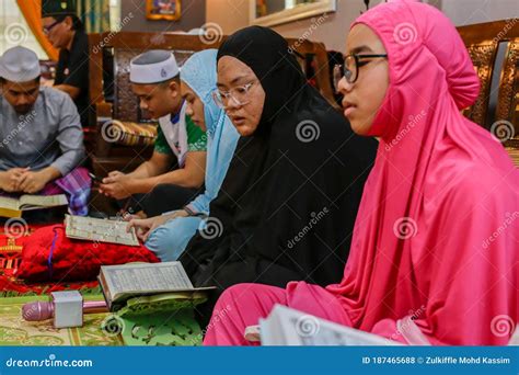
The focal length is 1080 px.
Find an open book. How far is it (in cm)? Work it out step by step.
Location: (311, 331)
Edges: (248, 329), (399, 343)
Apparent size = sqrt((399 - 248)^2 + (343 - 329)^2) = 152 px
Actual size: about 28.2 cm
Distance = focal length * actual size / apparent size = 1080 * 28.2 / 152 = 200.4 cm
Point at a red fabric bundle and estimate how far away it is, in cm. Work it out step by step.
Location: (72, 257)
Edges: (22, 257), (156, 256)
Apparent size = sqrt((156 - 22)^2 + (257 - 256)^2) = 134 px
Actual size: about 42.0 cm
Distance = focal length * actual size / apparent size = 1080 * 42.0 / 134 = 338.5 cm
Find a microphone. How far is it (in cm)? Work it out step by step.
Location: (49, 309)
Edges: (22, 311), (106, 306)
Apparent size = sqrt((106 - 22)^2 + (311 - 306)^2) = 84 px
Actual size: about 23.4 cm
Distance = focal length * actual size / apparent size = 1080 * 23.4 / 84 = 300.9 cm
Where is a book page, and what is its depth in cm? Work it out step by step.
Location: (146, 277)
Edges: (104, 277), (188, 277)
Apparent size = 188 - 104 = 84 px
Actual size: about 23.5 cm
Distance = focal length * actual size / apparent size = 1080 * 23.5 / 84 = 302.1 cm
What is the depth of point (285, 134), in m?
2.90
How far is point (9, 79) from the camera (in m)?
4.34
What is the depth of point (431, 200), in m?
2.21
